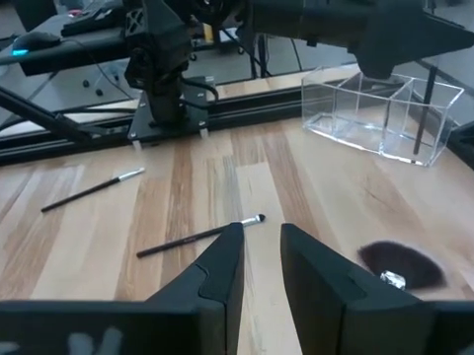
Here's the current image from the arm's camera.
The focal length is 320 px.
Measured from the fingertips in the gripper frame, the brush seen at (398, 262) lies 13.9 centimetres to the right, 11.5 centimetres down and 14.5 centimetres forward.
